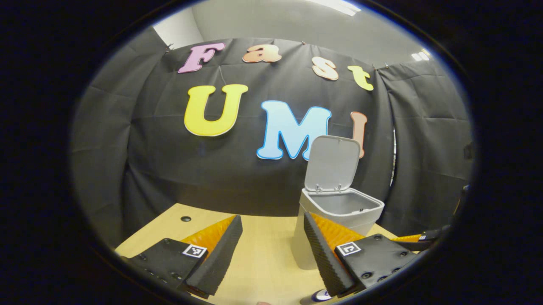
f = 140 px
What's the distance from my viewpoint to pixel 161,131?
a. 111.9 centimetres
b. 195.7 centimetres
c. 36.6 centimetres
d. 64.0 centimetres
d
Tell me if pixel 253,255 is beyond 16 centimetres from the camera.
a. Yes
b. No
a
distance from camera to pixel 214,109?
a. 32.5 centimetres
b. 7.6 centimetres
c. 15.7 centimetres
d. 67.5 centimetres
d
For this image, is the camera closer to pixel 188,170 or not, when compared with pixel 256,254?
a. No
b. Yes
a
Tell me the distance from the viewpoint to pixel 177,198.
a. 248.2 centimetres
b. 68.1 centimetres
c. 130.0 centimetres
b
